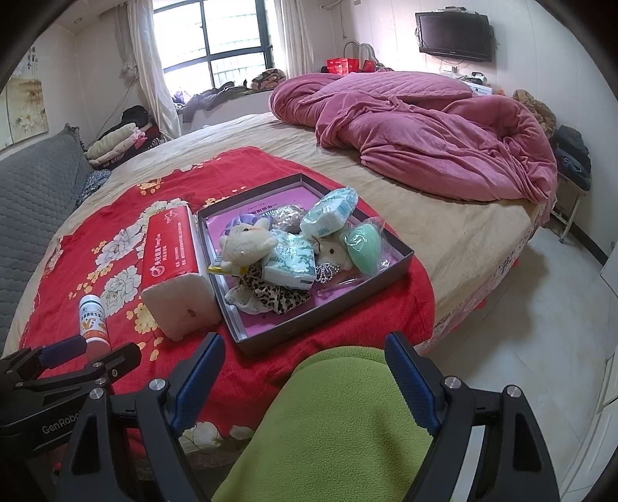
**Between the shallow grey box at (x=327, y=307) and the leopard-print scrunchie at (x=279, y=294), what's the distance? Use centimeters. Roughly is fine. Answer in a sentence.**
The 3D distance between the shallow grey box at (x=327, y=307) and the leopard-print scrunchie at (x=279, y=294) comes to 5 cm.

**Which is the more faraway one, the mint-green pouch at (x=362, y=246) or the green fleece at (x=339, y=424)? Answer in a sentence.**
From the camera's viewpoint, the farther of the mint-green pouch at (x=362, y=246) and the green fleece at (x=339, y=424) is the mint-green pouch.

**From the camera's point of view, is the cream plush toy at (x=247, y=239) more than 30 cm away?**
No.

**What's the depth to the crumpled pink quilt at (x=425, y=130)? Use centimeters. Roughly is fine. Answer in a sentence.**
The crumpled pink quilt at (x=425, y=130) sits 41 cm from the camera.

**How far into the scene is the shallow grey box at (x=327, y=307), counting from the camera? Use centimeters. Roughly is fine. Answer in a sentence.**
The z-distance from the camera to the shallow grey box at (x=327, y=307) is 23 cm.

